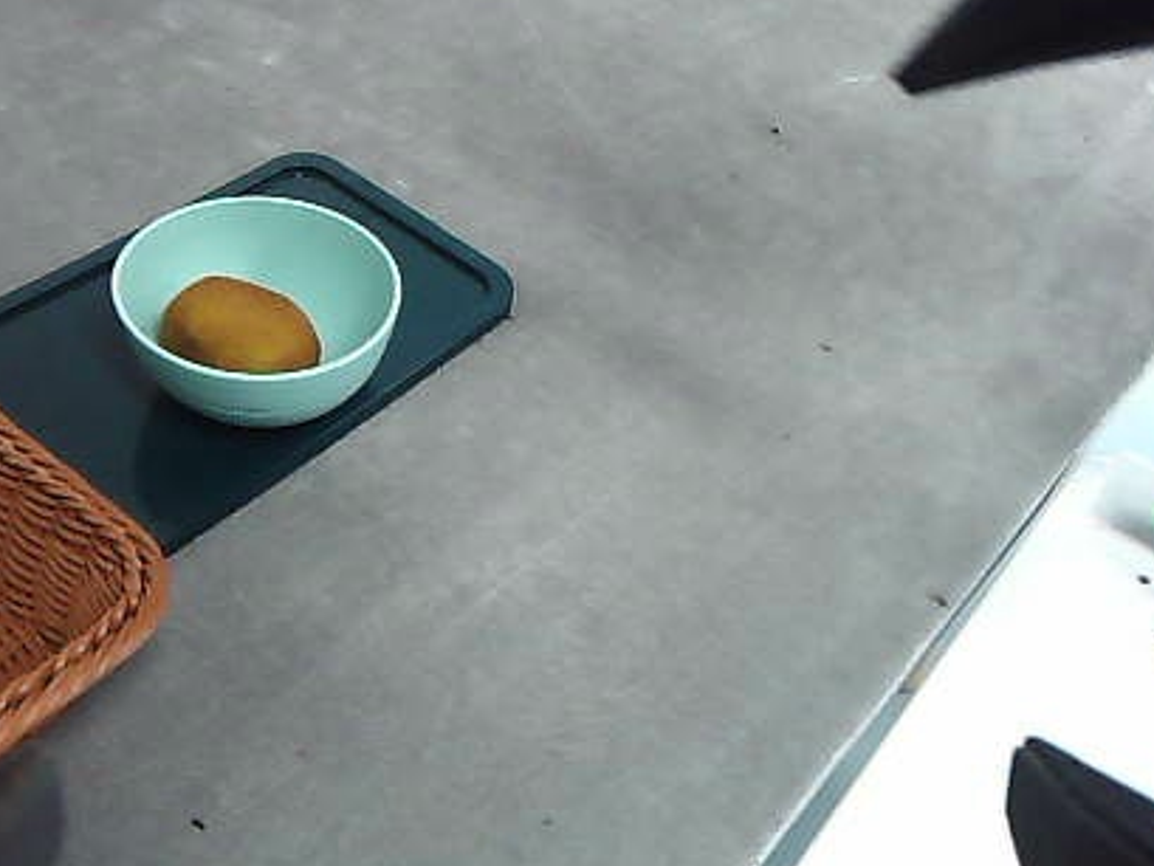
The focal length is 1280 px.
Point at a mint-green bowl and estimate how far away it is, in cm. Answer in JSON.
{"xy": [337, 260], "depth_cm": 59.6}
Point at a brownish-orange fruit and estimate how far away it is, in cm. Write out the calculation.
Position in the image: (244, 325)
Edge pixels: (167, 308), (321, 347)
Apparent size = √((321 − 167)² + (347 − 308)²) = 159 px
Real size ≈ 6.6 cm
Depth = focal length × real size ÷ apparent size = 1280 × 6.6 ÷ 159 = 53.1 cm
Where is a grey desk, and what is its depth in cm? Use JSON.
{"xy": [605, 588], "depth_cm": 53.7}
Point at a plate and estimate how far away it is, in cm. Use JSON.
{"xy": [433, 289], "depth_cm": 64.9}
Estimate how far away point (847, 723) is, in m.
0.509
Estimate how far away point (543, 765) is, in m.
0.476
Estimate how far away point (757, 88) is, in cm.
82.7
